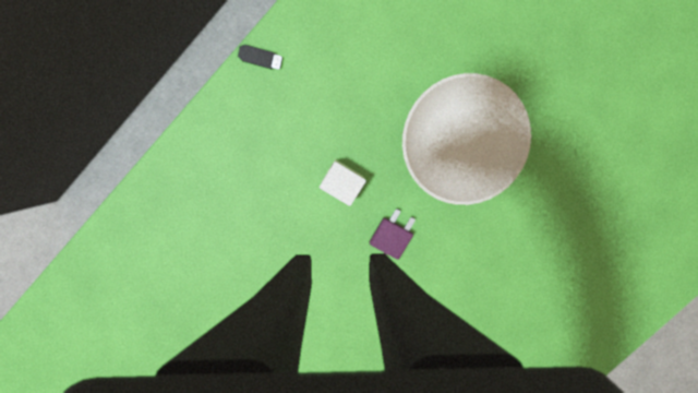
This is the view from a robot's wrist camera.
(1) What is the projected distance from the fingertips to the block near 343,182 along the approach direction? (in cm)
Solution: 28 centimeters
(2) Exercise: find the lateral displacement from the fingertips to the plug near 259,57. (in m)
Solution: left: 0.09 meters
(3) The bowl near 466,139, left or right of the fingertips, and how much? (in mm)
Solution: right: 158 millimeters
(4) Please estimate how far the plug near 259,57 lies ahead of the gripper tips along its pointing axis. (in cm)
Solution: 31 centimeters
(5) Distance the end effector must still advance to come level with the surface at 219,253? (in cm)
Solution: 32 centimeters
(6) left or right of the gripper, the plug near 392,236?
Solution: right
